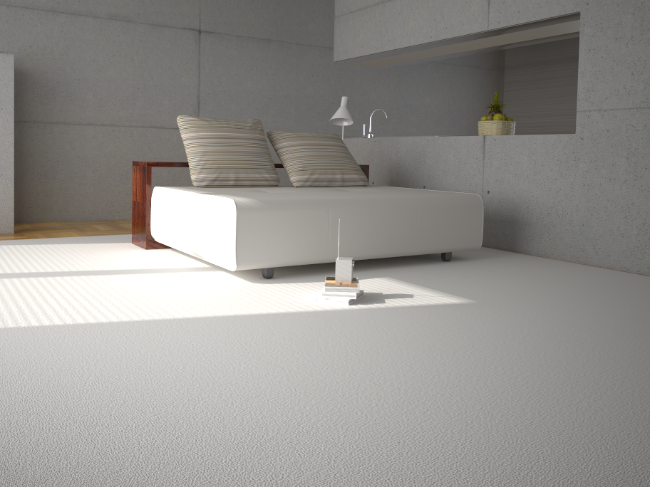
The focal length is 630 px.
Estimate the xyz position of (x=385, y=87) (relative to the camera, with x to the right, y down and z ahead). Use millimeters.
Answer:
(908, -2315, 9218)

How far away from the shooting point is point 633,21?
4432 mm

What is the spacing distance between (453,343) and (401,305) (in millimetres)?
699

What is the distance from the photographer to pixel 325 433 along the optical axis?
6.11 feet

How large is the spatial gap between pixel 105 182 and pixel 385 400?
5.90 metres

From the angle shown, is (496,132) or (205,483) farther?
(496,132)

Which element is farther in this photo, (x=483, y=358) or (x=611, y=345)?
(x=611, y=345)

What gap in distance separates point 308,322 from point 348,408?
1.02m

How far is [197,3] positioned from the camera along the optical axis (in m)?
7.49

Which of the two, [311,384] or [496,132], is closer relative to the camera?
[311,384]

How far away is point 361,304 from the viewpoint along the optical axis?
344 centimetres

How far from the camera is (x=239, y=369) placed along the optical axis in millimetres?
2376

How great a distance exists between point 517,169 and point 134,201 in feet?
10.8

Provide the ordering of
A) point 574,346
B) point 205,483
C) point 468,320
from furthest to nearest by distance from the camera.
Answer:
point 468,320 > point 574,346 > point 205,483

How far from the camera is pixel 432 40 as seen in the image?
6146mm

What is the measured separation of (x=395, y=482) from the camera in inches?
63.1

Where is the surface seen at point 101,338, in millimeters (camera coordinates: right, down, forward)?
(-947, 400, 2707)

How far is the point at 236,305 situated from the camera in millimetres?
3353

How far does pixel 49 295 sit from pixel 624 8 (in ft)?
14.1

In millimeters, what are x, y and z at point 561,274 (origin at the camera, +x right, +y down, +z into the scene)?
(1656, 213, 4480)

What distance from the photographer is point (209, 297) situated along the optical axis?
3517 mm

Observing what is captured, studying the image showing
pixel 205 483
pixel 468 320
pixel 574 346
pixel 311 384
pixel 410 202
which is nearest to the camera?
pixel 205 483

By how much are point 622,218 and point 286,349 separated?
3.15 meters
